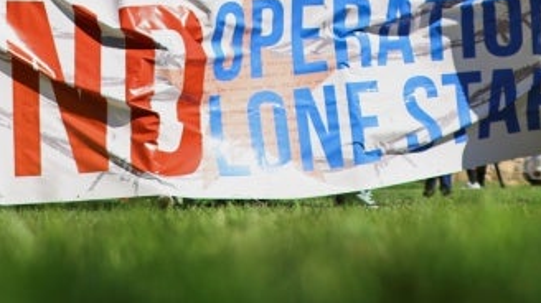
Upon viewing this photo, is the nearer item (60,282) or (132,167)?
(60,282)

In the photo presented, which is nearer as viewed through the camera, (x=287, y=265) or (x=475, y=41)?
(x=287, y=265)

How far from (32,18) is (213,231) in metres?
7.21

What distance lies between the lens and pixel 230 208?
2512 millimetres

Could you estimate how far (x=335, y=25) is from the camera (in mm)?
8421

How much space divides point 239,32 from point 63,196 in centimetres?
172

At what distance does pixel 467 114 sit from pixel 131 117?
2.41 metres

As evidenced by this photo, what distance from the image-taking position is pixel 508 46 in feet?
27.9

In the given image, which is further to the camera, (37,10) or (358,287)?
(37,10)

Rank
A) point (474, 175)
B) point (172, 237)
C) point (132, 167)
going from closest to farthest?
point (172, 237), point (132, 167), point (474, 175)

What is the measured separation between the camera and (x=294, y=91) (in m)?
8.29

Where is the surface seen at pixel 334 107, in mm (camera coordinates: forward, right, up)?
(8242, 449, 309)

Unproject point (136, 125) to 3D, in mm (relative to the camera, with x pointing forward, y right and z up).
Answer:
(8256, -950, 181)

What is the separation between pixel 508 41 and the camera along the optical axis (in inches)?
335

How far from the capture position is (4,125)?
8.20 metres

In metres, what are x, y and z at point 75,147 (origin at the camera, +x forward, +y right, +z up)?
(8.23, -1.38, 0.03)

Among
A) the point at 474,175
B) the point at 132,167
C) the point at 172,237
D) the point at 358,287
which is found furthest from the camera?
the point at 474,175

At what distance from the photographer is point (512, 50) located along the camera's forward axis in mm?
8506

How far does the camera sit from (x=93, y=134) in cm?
824

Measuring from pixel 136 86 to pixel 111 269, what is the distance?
7386 millimetres

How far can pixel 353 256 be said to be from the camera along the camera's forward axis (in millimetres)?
996

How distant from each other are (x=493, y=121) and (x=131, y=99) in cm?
262

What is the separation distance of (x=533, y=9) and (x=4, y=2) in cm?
384
